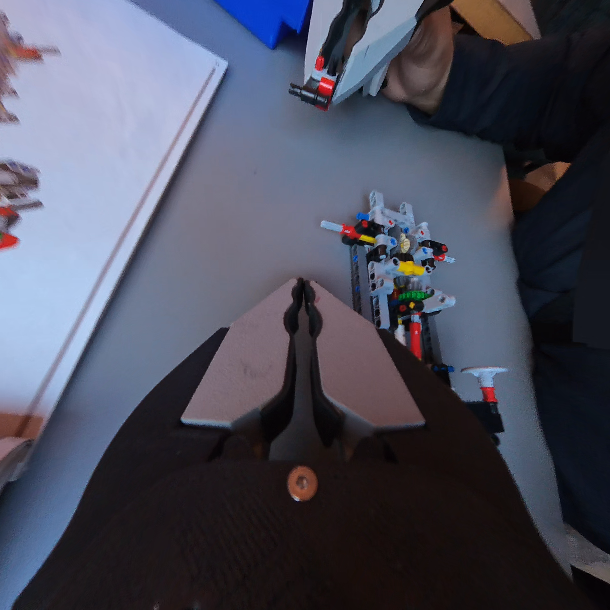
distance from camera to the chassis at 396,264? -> Around 7.2 inches.
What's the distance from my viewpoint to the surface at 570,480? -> Around 8.2 inches.
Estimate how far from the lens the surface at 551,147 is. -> Around 13.6 inches.
